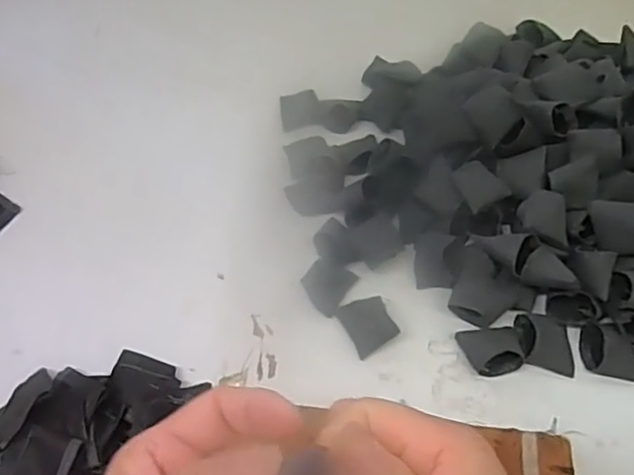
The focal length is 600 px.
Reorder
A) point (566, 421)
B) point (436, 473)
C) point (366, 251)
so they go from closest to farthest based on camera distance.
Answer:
point (436, 473) < point (566, 421) < point (366, 251)

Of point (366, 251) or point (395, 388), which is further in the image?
point (366, 251)

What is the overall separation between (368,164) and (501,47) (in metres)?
0.170

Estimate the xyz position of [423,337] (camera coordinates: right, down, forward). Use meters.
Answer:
(0.077, 0.073, 0.449)

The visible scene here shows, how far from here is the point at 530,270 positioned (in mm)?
437

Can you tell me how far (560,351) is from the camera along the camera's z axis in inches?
17.44

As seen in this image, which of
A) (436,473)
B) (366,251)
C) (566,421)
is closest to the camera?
(436,473)

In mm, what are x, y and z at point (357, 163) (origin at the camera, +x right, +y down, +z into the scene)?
(34, -64, 518)

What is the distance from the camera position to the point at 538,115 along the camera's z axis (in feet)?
1.568

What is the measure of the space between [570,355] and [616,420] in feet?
0.163

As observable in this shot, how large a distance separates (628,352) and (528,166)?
0.154 metres

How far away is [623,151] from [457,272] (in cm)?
15.7

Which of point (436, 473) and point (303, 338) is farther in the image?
point (303, 338)

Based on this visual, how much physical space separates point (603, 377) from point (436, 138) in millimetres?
210

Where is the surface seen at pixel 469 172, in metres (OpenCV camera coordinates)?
(0.117, -0.050, 0.471)

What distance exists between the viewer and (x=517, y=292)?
1.470 feet

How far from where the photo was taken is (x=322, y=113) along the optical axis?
1.833ft

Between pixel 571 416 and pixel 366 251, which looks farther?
pixel 366 251

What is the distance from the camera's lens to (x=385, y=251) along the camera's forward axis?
482 millimetres

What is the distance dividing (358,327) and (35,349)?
246mm

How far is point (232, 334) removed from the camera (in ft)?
1.485

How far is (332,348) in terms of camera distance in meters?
0.443

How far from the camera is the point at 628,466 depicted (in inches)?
15.92
